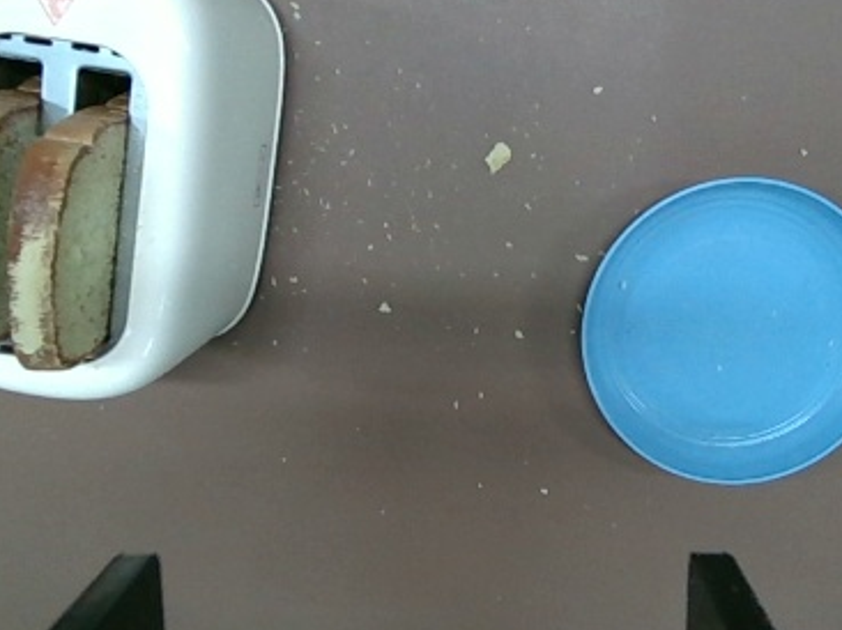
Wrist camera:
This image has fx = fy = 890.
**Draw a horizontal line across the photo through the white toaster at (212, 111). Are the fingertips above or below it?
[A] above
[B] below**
[B]

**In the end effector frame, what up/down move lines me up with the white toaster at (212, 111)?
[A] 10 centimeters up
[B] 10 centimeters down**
[A]

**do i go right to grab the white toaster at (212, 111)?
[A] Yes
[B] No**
[B]

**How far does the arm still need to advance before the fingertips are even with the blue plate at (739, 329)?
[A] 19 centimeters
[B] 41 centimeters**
[B]

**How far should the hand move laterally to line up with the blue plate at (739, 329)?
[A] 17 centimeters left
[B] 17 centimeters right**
[B]

